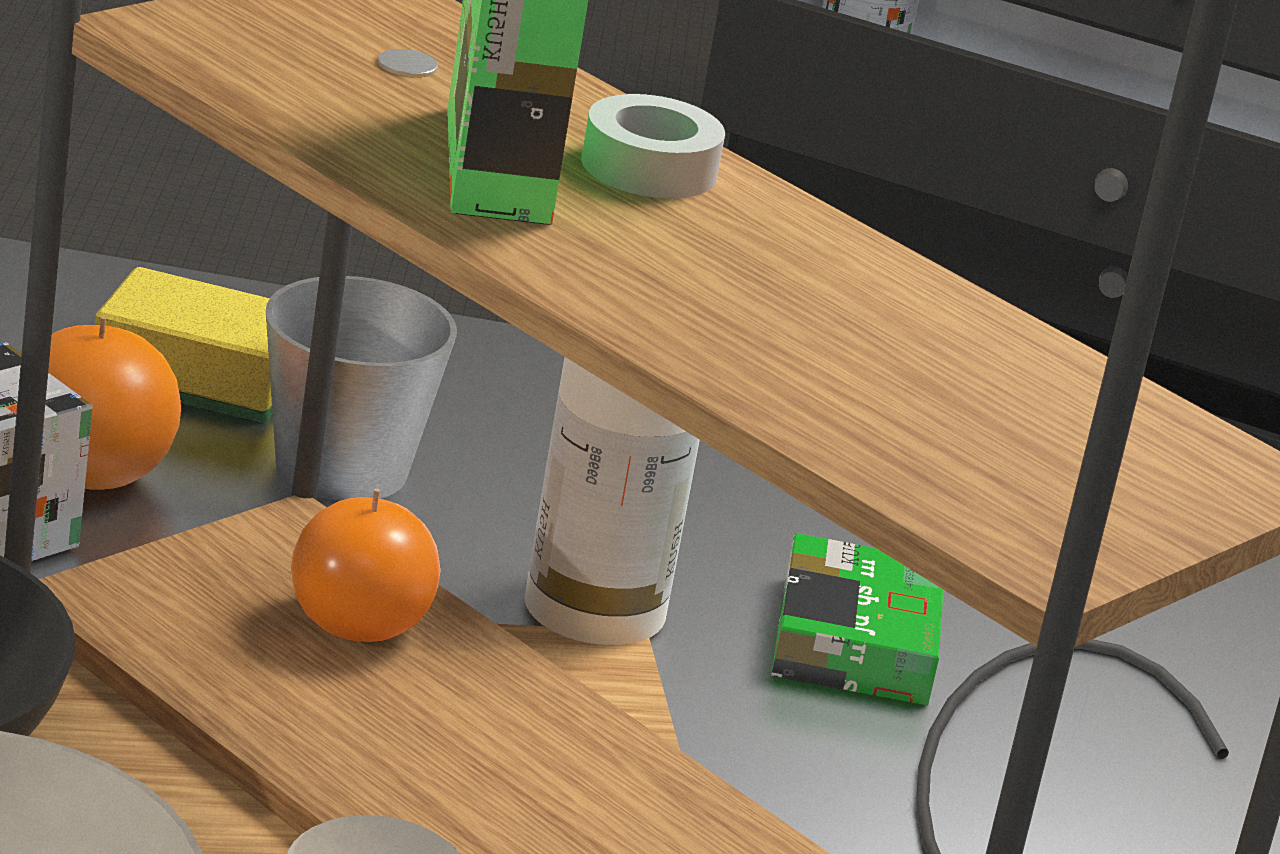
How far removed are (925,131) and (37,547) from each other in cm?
156.6

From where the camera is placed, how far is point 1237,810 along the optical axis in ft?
5.16

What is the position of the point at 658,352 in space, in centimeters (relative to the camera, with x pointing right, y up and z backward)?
(0.6, 2.6, -125.1)

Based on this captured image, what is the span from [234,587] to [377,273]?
6.112ft

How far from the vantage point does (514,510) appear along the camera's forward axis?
1.70 meters

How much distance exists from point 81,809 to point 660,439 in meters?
0.33

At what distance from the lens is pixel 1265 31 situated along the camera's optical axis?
3030 millimetres

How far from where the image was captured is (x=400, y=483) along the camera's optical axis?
5.575ft

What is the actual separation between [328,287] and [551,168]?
1.006 ft

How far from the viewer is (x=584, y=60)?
3.96 meters

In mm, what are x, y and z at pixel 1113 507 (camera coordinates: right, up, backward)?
(157, -27, -1203)

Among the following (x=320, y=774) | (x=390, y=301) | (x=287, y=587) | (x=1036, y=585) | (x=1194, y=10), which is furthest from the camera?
(x=390, y=301)

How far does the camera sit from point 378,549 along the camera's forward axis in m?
1.52

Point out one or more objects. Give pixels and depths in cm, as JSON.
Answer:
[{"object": "box", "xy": [857, 622], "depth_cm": 161.0}]

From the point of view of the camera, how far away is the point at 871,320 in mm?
1299

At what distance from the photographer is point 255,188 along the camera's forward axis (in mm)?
3546

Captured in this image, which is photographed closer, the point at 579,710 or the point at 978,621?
the point at 579,710

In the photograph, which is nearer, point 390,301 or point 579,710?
point 579,710
